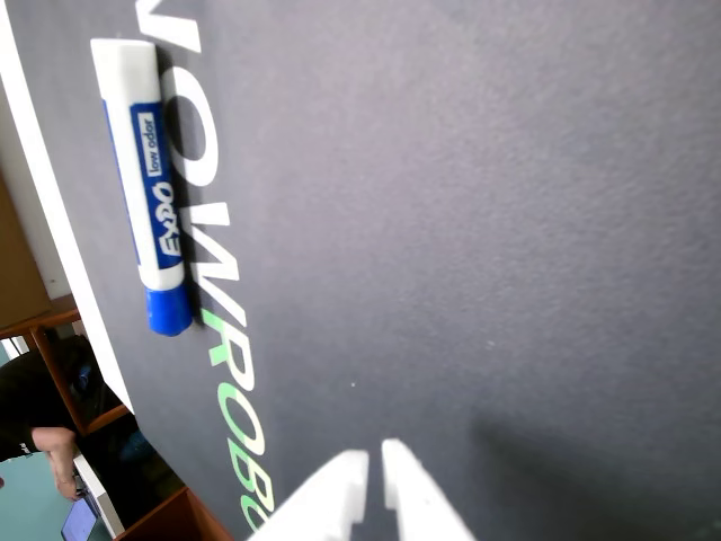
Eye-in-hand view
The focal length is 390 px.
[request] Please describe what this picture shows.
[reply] A blue and white Expo marker lies on a dark grey surface printed with white and green lettering, with the pale tips of a gripper at the bottom edge and part of a person in the background at the lower left.
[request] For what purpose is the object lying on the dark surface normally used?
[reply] Writing on whiteboards
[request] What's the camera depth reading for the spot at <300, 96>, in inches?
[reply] About 3.8 in.
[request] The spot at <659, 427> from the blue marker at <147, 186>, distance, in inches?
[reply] About 6.3 in.
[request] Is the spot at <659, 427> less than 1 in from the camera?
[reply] No.
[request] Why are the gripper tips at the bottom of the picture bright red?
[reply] The gripper tips are not red; they are white.
